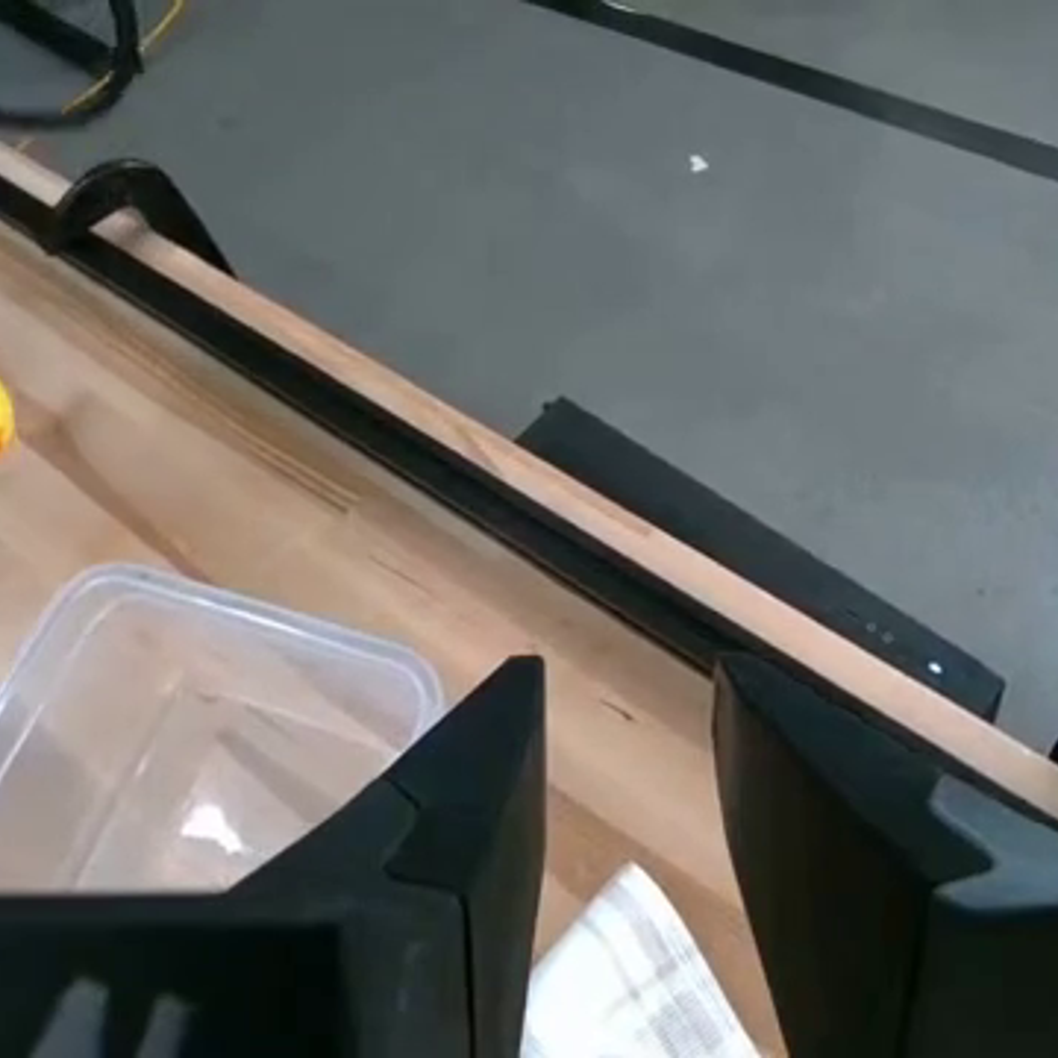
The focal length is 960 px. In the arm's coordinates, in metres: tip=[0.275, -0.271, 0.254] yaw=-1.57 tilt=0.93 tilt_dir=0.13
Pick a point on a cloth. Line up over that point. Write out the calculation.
Cloth: at (627, 1000)
Going straight down, the gripper lands at: (711, 973)
Gap right in the picture ≈ -0.028 m
Gap up in the picture ≈ -0.009 m
Picture right, in the arm's axes = (cos(yaw), sin(yaw)) = (cos(-1.57), sin(-1.57)) = (0.001, -1.000)
Picture up, in the arm's axes = (-sin(yaw), cos(yaw)) = (1.000, 0.001)
Move = gap right × picture right + gap up × picture up = -0.028 × (0.001, -1.000) + (-0.009) × (1.000, 0.001) = (-0.009, 0.028) m
Goal = tip + move = (0.275, -0.271) + (-0.009, 0.028) = (0.266, -0.243) m
Length of the move = √((-0.009)² + 0.028²) = 0.029 m
Lined up before moving (within 0.02 m)? 0.029 ≥ 0.02, so no
